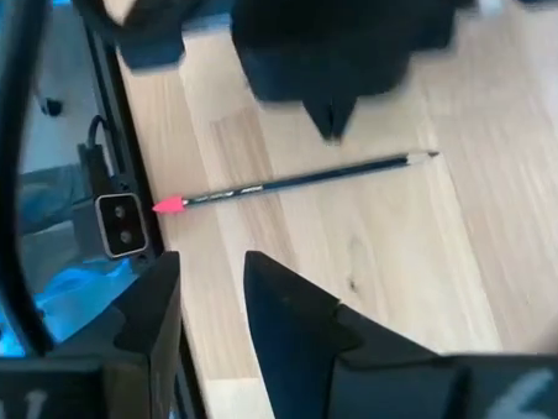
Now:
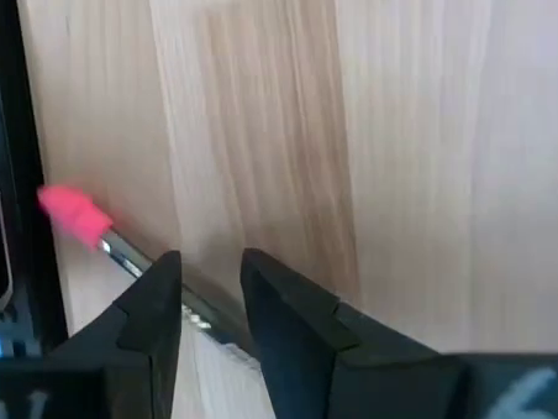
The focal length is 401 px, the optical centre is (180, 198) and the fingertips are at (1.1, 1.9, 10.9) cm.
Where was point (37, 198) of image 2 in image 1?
[151, 205]
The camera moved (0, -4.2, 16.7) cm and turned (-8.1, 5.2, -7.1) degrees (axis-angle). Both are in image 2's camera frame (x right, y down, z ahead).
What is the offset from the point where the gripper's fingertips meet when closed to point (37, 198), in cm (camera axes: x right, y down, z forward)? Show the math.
Match in image 1: (151, 205)
Lens distortion: small
With the camera's turn undone = (151, 205) rotated by (8.1, -5.2, 7.1) degrees = (117, 142)
Shift in x = 117 - 37 = 80 px
Pixels from centre = 117 - 180 = -63 px
Depth = (focal length * move right - pixels from centre * move ahead) / shift = (401 * 0 - (-63) * 16.7) / 80 = (0 - (-1052.1)) / 80 = 1052.1 / 80 = 13.2 cm
Right of the camera = (x - centre x) * depth / focal length = (37 - 180) * 13.2 / 401 = -4.7 cm
Down from the camera = (y - centre y) * depth / focal length = (198 - 198) * 13.2 / 401 = 0.0 cm
From the fingertips = (right, down, depth) - fingertips = (-4.7, 0.0, 13.2) - (1.1, 1.9, 10.9) = (-5.8, -1.9, 2.3) cm
Between the fingers? no
